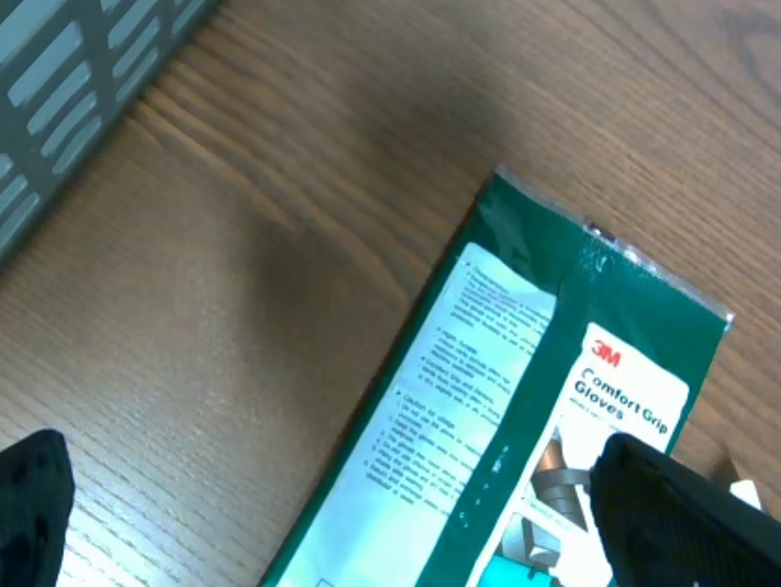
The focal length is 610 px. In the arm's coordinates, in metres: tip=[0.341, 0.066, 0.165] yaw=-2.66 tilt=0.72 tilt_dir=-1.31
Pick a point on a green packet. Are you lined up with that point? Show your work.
Green packet: at (555, 344)
Spot straight below the gripper: (246, 426)
Offset right in the image: about 0.139 m
Offset up in the image: about 0.038 m
Image right, in the arm's axes = (cos(yaw), sin(yaw)) = (cos(-2.66), sin(-2.66)) = (-0.886, -0.463)
Image up, in the arm's axes = (-sin(yaw), cos(yaw)) = (0.463, -0.886)
Move = offset right * image right + offset up * image up = 0.139 * (-0.886, -0.463) + 0.038 * (0.463, -0.886) = (-0.106, -0.098) m
New position = tip + move = (0.341, 0.066) + (-0.106, -0.098) = (0.235, -0.032) m
Distance to move = sqrt((-0.106)^2 + (-0.098)^2) = 0.144 m
Lined up (within 0.02 m)? 0.144 >= 0.02, so no
